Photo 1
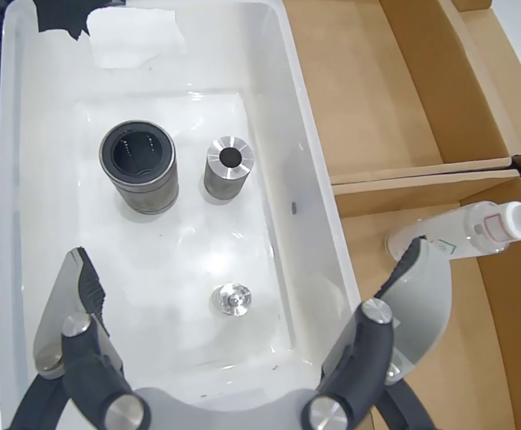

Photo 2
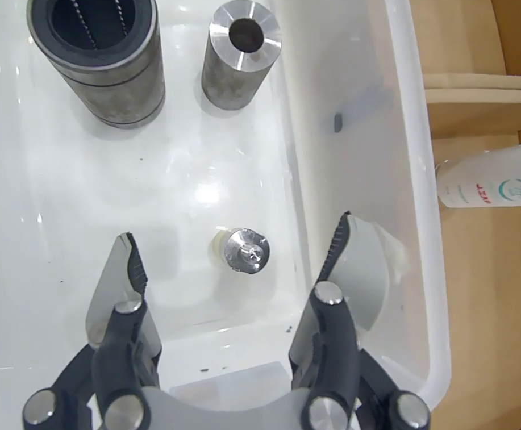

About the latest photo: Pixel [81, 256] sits 16.1 cm from the camera.
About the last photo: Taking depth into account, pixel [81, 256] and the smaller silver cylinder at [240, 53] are 15.1 cm apart.
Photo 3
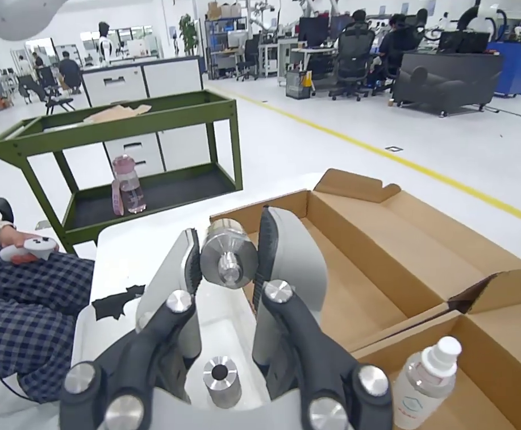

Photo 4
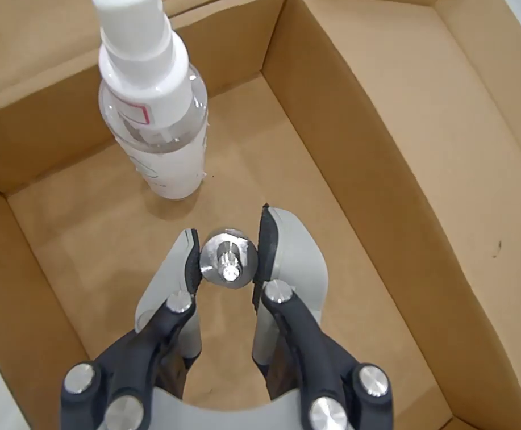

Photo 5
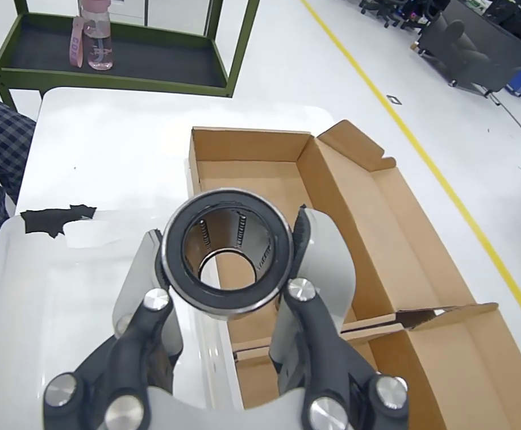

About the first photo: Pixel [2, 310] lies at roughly 11.5 cm from the camera.
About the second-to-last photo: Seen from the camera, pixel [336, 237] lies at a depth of 20.8 cm.
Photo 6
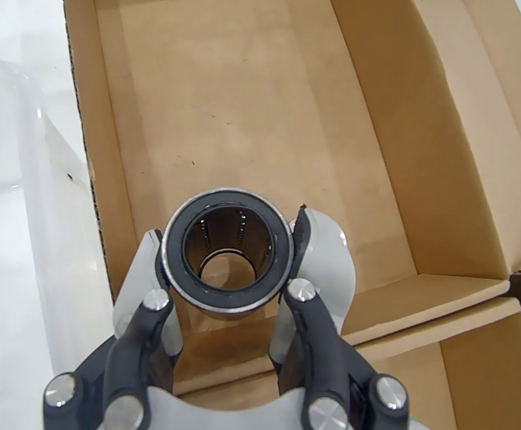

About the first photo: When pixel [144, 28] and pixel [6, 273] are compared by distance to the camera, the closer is pixel [6, 273].
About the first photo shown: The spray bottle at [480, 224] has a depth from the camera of 19.7 cm.
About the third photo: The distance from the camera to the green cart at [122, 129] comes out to 77.8 cm.
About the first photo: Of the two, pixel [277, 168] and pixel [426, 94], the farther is pixel [426, 94].
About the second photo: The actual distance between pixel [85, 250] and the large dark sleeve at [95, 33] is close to 12.3 cm.
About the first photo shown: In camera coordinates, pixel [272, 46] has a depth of 22.1 cm.
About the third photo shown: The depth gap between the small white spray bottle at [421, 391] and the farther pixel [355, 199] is 38.2 cm.
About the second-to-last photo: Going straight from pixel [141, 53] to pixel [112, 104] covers 57.6 cm.
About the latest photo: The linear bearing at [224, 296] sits 10.2 cm from the camera.
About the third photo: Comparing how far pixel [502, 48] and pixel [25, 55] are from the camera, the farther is pixel [25, 55].
